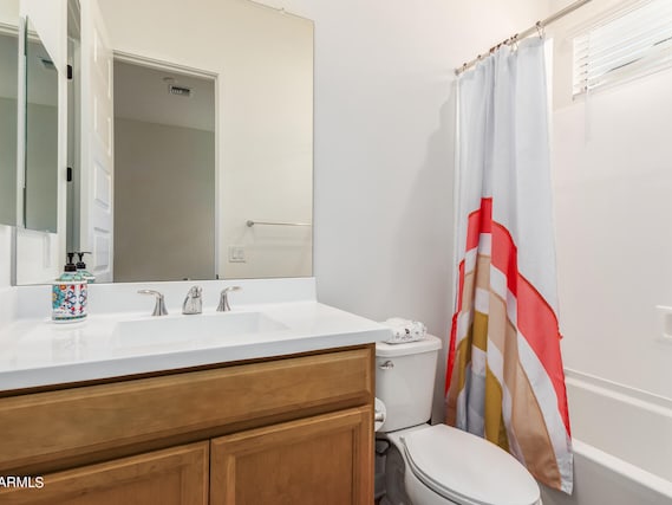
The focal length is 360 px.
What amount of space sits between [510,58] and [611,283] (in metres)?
1.15

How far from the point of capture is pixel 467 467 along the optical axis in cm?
113

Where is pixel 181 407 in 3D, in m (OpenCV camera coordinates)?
(-0.31, 0.31, 0.74)

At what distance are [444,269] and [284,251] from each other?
85 cm

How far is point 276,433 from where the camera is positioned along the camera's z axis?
84 cm

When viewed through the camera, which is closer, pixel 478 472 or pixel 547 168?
pixel 478 472

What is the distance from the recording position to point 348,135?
1.58m

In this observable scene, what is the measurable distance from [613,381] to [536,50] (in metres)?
1.51

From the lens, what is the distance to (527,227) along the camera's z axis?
137cm

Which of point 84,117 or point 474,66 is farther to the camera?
point 474,66

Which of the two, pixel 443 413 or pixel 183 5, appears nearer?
pixel 183 5

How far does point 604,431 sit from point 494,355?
69 cm

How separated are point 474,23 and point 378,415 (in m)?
1.97

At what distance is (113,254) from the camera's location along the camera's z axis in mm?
1212

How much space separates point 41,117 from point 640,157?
2.28 metres

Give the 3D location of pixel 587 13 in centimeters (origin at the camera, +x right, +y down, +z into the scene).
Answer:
(133, -126, 191)

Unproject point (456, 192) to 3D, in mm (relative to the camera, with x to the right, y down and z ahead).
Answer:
(617, -308, 1857)

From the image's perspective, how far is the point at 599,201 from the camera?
70.3 inches

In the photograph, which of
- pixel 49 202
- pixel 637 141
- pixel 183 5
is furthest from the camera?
pixel 637 141

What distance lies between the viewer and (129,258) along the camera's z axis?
4.02 feet

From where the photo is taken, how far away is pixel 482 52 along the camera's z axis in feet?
6.36

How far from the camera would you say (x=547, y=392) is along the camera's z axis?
1302 mm

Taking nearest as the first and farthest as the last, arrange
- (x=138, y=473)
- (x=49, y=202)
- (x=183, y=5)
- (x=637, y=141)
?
1. (x=138, y=473)
2. (x=49, y=202)
3. (x=183, y=5)
4. (x=637, y=141)
